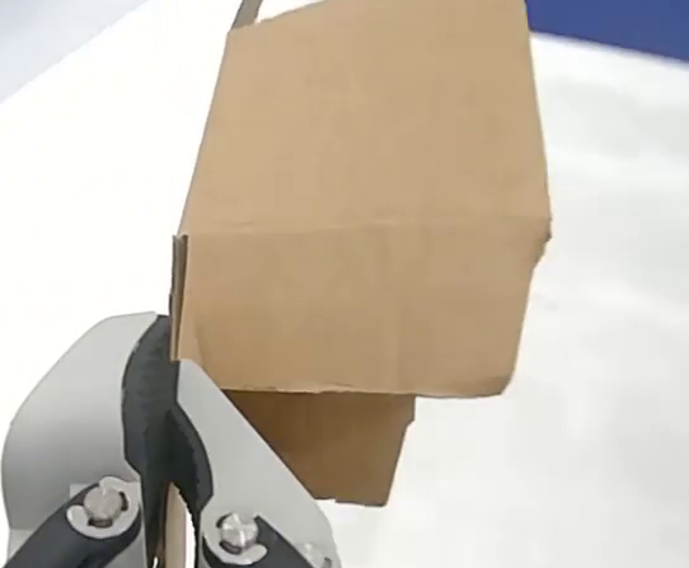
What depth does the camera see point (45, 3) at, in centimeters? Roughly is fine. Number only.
245
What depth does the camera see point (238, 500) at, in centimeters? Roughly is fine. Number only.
9
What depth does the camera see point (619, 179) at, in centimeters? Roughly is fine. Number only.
51
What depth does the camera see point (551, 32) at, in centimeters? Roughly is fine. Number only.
150
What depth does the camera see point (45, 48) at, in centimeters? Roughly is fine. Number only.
215
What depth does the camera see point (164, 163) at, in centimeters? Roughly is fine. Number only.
49
